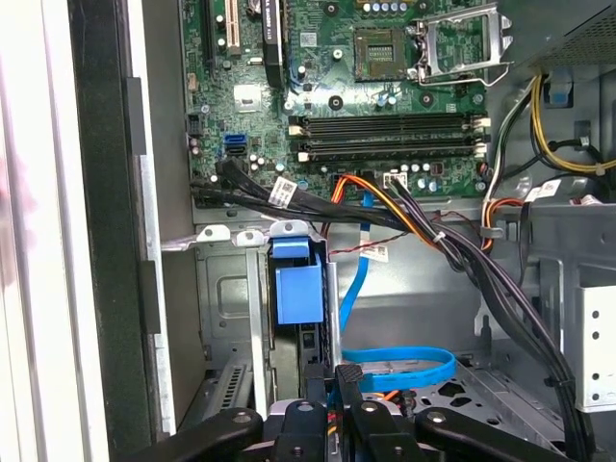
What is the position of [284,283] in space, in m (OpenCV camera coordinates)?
(-0.010, 0.022, 0.175)

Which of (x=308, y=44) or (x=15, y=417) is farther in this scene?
(x=15, y=417)

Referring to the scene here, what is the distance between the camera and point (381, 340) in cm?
34.3

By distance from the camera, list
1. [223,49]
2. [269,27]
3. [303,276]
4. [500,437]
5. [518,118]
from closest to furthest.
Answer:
1. [500,437]
2. [303,276]
3. [269,27]
4. [223,49]
5. [518,118]

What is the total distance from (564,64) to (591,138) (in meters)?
0.09

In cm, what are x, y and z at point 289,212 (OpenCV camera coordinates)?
(-1.1, -1.5, 25.3)

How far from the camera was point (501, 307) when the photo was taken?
0.727ft

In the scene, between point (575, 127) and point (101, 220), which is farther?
point (575, 127)

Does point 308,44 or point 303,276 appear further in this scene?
point 308,44

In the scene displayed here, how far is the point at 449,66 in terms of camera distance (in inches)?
12.24

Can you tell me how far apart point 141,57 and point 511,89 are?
0.984 feet

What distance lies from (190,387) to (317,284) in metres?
0.15

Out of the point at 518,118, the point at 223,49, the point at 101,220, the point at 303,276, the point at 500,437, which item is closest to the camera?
the point at 500,437

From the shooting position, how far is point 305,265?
180 millimetres

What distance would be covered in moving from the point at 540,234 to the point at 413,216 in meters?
0.09

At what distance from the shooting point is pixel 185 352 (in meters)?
0.26

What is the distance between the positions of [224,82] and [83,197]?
18.7 centimetres

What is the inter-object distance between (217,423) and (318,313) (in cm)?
8.0

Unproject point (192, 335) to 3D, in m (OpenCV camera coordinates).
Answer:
(-0.086, 0.076, 0.288)

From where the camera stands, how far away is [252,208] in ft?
0.84

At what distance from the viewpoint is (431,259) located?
13.35 inches

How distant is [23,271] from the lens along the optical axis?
12.85 inches

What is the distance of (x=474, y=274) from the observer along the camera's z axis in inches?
9.95
